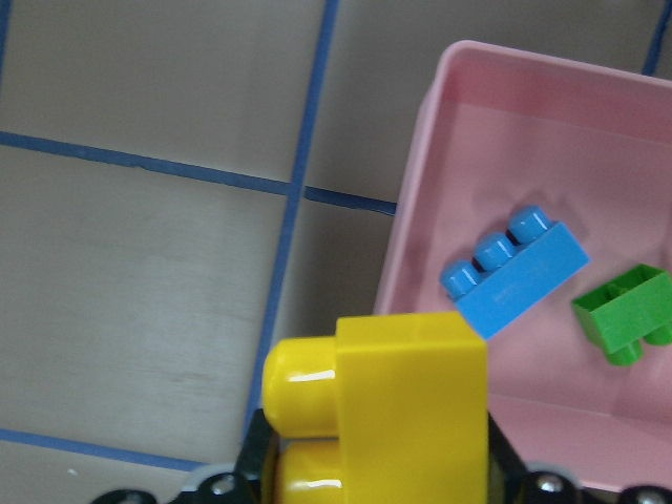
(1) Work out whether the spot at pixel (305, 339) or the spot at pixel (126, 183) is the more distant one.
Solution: The spot at pixel (126, 183) lies farther out.
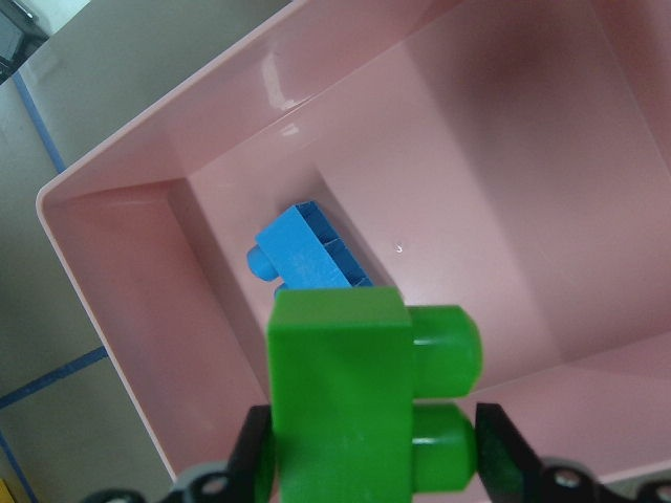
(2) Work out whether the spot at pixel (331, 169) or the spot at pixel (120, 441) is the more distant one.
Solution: The spot at pixel (120, 441) lies farther out.
